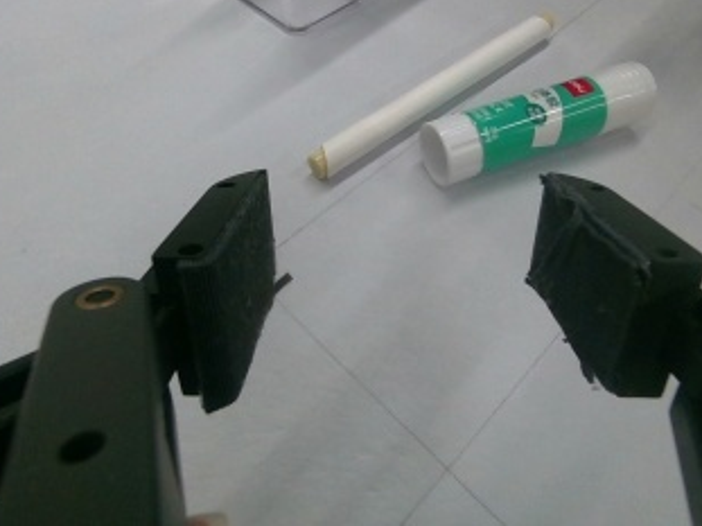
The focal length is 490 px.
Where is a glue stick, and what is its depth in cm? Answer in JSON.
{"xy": [477, 141], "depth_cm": 17.8}
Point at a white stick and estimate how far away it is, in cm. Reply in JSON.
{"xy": [378, 127], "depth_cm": 19.8}
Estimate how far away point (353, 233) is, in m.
0.182
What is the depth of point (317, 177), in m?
0.195
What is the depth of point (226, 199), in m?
0.097
